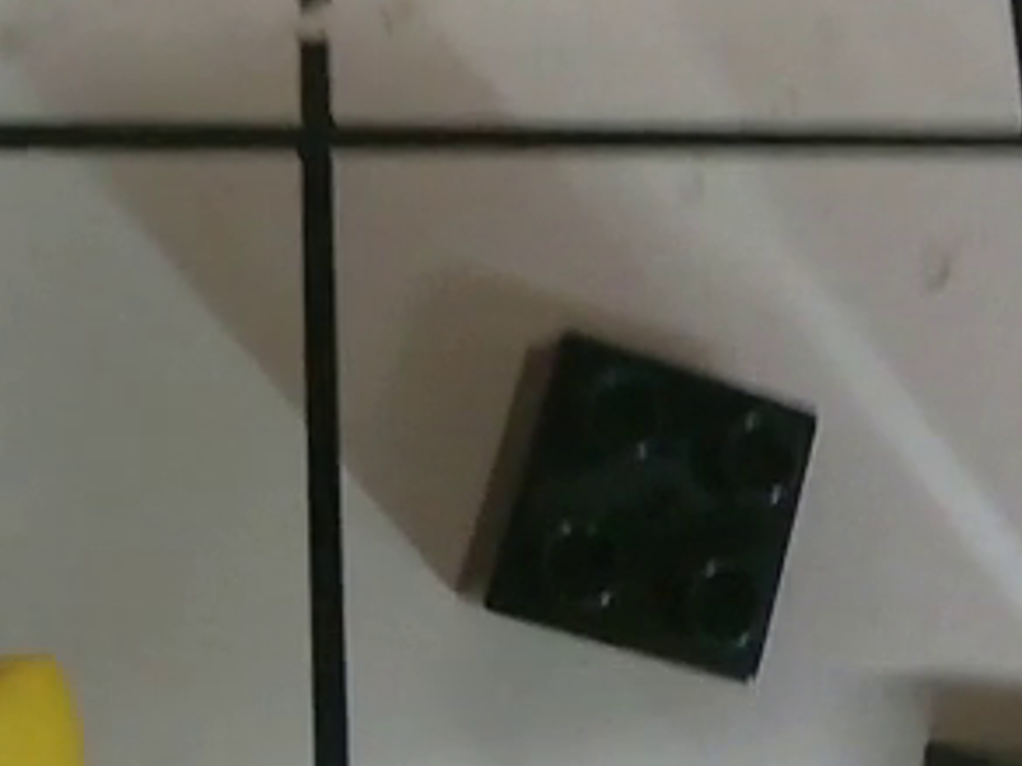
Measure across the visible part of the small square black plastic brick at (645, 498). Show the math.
Real size ~ 3.0 cm
Endpoints: (605, 641), (683, 369)
Size in pixels = sqrt((683 - 605)**2 + (641 - 369)**2) = 283 px
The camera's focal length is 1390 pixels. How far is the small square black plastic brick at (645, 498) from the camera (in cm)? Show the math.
Depth = focal length * real size / size in pixels = 1390 * 3.0 / 283 = 14.7 cm
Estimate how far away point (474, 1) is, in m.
0.177
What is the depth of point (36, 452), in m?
0.155
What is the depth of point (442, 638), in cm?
16.2
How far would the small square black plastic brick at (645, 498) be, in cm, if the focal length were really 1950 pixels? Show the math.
Depth = focal length * real size / size in pixels = 1950 * 3.0 / 283 = 20.7 cm
